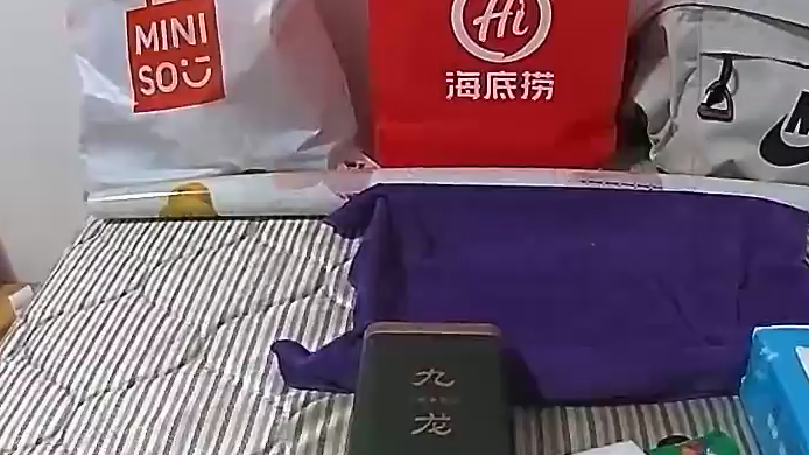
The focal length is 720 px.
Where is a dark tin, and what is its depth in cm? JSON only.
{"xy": [430, 446], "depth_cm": 32.4}
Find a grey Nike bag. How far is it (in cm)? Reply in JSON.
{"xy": [797, 102], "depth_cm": 60.9}
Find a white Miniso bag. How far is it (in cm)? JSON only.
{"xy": [197, 20], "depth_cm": 49.8}
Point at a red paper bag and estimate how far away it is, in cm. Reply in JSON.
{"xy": [500, 20], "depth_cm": 58.0}
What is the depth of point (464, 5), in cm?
56.9
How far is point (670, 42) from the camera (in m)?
0.62
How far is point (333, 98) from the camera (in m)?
0.61
